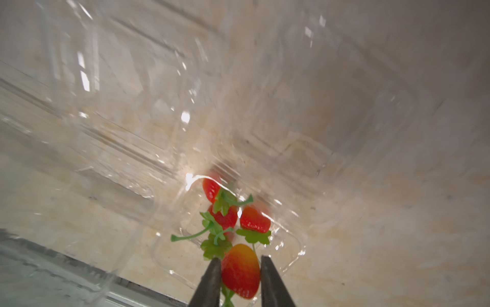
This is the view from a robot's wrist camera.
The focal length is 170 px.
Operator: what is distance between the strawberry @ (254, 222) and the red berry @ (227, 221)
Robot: 0.9 inches.
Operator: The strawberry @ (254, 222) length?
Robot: 1.0 inches.
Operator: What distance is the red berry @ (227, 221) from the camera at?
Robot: 5.5 inches.
